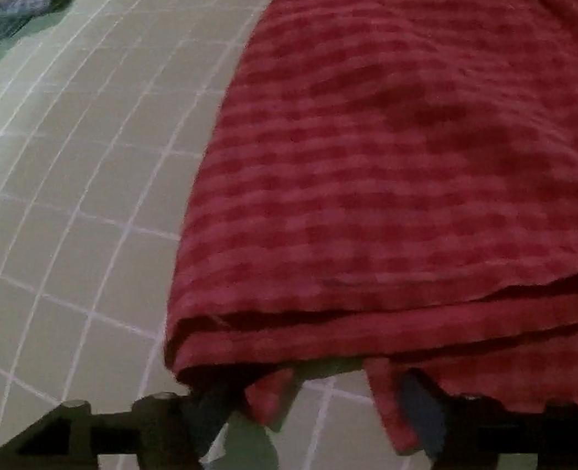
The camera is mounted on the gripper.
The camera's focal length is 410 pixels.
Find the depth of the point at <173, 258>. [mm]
178 mm
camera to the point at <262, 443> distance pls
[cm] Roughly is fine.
14 cm
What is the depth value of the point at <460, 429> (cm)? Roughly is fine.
7 cm
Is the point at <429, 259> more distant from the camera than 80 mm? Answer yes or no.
Yes
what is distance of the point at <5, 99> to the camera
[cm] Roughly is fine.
25 cm
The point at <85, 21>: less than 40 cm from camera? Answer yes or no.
Yes
